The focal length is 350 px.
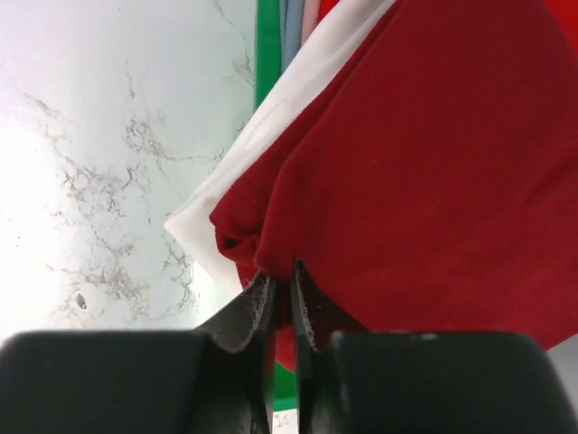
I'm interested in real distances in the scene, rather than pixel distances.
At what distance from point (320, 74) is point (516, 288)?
17.7cm

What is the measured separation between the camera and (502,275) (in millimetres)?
209

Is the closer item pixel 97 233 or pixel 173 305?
pixel 97 233

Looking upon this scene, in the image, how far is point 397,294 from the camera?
193 mm

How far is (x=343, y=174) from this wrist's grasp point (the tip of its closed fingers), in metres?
0.049

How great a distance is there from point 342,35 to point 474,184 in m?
0.100

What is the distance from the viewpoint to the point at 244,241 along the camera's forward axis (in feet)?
0.494

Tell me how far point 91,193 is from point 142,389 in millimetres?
223

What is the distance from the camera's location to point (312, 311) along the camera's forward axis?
8.9 cm

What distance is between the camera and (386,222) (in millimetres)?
175

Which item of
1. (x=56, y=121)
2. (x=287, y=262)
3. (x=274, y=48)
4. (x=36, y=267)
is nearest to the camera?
(x=287, y=262)

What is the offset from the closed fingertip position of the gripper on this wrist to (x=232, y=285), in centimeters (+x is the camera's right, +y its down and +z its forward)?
(-2.5, 1.3, 2.6)

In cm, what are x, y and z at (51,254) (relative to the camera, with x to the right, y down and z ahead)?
(-15.3, 2.4, 22.8)

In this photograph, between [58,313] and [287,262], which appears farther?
[58,313]

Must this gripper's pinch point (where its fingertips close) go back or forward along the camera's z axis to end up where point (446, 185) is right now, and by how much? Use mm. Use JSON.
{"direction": "forward", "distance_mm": 29}

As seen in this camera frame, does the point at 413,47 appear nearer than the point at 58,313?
Yes

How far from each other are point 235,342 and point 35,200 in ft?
0.689

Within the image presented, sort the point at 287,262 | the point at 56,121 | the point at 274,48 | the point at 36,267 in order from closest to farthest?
the point at 287,262
the point at 274,48
the point at 56,121
the point at 36,267

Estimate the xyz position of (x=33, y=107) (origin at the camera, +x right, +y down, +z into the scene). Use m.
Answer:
(-0.145, -0.063, 0.200)

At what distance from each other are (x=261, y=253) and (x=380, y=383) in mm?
108

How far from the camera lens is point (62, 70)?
0.198 meters

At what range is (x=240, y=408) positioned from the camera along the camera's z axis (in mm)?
62

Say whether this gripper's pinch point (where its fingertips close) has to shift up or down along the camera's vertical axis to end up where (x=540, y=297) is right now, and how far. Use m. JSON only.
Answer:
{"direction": "down", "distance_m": 0.029}

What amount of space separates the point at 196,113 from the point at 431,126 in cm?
14.0

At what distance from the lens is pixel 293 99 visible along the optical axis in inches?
6.04

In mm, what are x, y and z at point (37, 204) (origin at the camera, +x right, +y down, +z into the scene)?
(-155, -8, 216)

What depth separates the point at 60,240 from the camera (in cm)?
22.7
